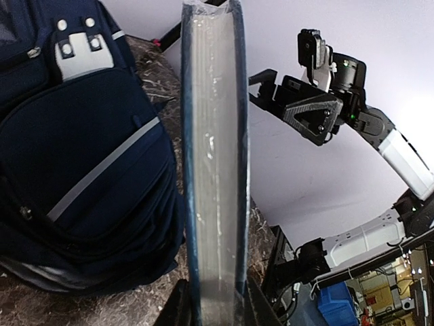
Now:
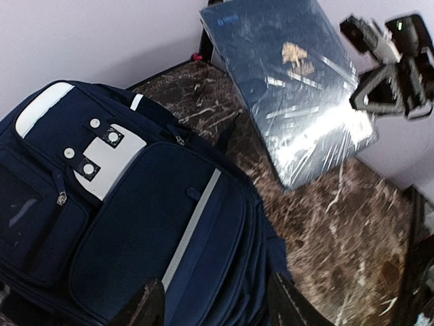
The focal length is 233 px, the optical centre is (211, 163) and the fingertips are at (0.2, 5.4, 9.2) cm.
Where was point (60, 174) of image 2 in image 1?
[44, 34]
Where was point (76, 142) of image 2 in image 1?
[70, 23]
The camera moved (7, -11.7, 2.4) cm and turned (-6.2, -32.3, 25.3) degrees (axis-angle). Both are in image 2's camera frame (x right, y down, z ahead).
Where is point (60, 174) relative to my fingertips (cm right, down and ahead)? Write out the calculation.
Match in image 1: (44, 34)
Lens distortion: too large to triangulate
Depth ≈ 24.4 cm
Right of the camera ≈ -18.5 cm
Down from the camera ≈ 1.3 cm
From the fingertips = (right, down, depth) - fingertips = (-18.5, 1.3, 24.4) - (0.2, 5.4, 9.2) = (-18.7, -4.1, 15.2) cm
Would the fingertips close on that exact spot? no
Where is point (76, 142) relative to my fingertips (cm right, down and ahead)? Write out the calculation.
Match in image 1: (70, 23)
Lens distortion: too large to triangulate
Depth ≈ 27.1 cm
Right of the camera ≈ -17.7 cm
Down from the camera ≈ -2.8 cm
From the fingertips = (right, down, depth) - fingertips = (-17.7, -2.8, 27.1) - (0.2, 5.4, 9.2) = (-17.9, -8.2, 17.9) cm
Would the fingertips close on that exact spot? no
